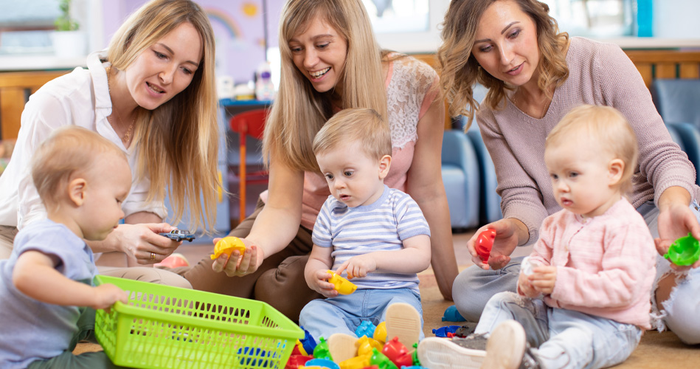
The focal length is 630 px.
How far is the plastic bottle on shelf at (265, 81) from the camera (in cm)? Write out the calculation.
Edge pixels: (266, 61), (266, 101)
Physical span ≈ 22.9 cm
Span in pixels = 101 − 61 = 40 px
Distance from the camera = focal length × physical span / span in pixels = 630 × 22.9 / 40 = 360.7 cm
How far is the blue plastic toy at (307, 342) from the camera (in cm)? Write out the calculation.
Edge pixels: (300, 327), (314, 348)
Physical span ≈ 5.2 cm
Span in pixels = √((314 − 300)² + (348 − 327)²) = 25 px
Distance from the camera = focal length × physical span / span in pixels = 630 × 5.2 / 25 = 131.0 cm
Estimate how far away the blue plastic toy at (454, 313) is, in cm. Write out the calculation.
Edge pixels: (441, 319), (466, 319)
Physical span ≈ 6.4 cm
Span in pixels = 466 − 441 = 25 px
Distance from the camera = focal length × physical span / span in pixels = 630 × 6.4 / 25 = 161.3 cm
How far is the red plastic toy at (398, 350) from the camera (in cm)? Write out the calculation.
Edge pixels: (388, 341), (411, 365)
Physical span ≈ 6.3 cm
Span in pixels = √((411 − 388)² + (365 − 341)²) = 33 px
Distance from the camera = focal length × physical span / span in pixels = 630 × 6.3 / 33 = 120.3 cm
